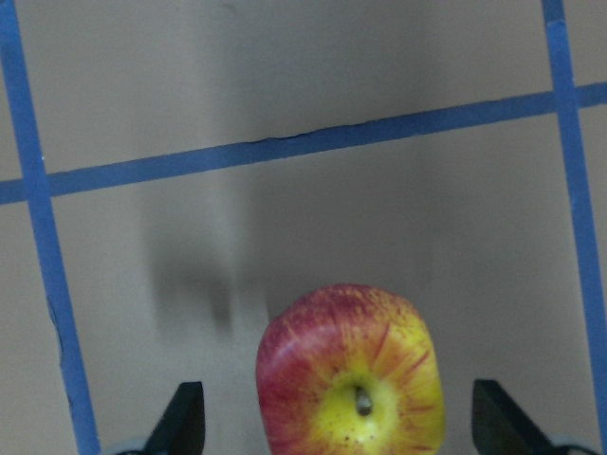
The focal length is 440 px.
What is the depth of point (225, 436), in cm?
20.0
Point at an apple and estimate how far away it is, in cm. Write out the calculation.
Position in the image: (348, 381)
Edge pixels: (256, 369), (437, 369)
Span in pixels = 437 − 256 = 181 px
True span ≈ 6.1 cm
Depth = focal length × true span / span in pixels = 440 × 6.1 / 181 = 14.8 cm
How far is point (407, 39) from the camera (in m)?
0.19
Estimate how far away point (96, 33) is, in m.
0.19
